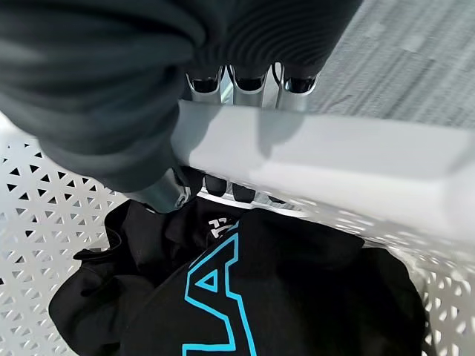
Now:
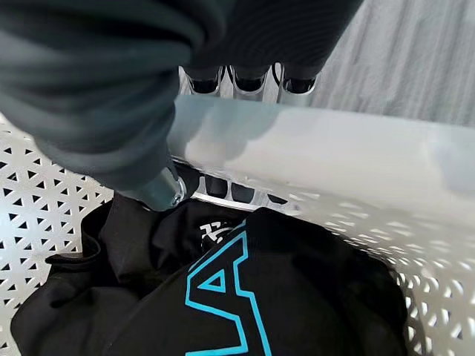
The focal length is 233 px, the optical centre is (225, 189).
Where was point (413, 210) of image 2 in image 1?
moved
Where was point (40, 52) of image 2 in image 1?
on the gripper
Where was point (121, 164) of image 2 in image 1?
on the gripper
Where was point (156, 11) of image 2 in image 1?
on the gripper
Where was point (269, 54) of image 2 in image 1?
on the gripper
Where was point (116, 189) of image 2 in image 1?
on the gripper
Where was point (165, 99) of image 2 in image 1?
on the gripper
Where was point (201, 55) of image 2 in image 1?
on the gripper
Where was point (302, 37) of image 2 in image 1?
on the gripper
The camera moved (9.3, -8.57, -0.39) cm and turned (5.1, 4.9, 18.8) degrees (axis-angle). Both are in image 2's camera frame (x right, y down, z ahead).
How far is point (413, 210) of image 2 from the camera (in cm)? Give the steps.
Same point in image 1: it moved, so can't triangulate
Depth by eye ≈ 6.7 cm
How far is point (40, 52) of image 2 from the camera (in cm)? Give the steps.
Same point in image 1: it moves with the camera, so can't triangulate
Depth by eye ≈ 3.9 cm
